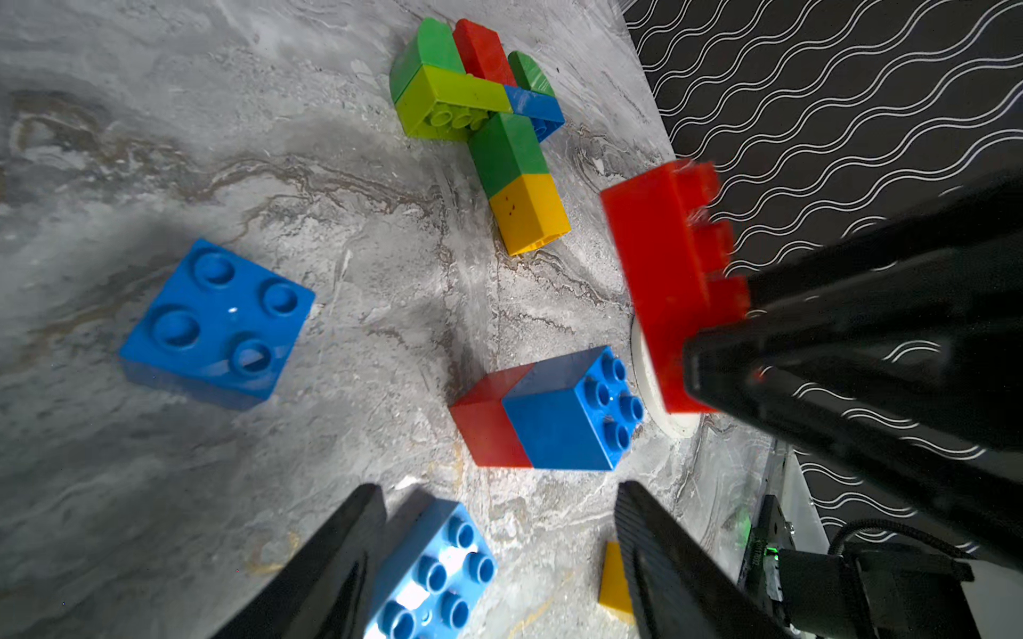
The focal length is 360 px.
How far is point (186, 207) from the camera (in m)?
0.125
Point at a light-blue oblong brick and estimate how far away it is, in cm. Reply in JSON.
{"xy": [431, 569], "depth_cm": 12.7}
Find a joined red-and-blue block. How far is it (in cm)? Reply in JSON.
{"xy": [547, 415], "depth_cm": 13.6}
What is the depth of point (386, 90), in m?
0.202
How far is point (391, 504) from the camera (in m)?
0.146
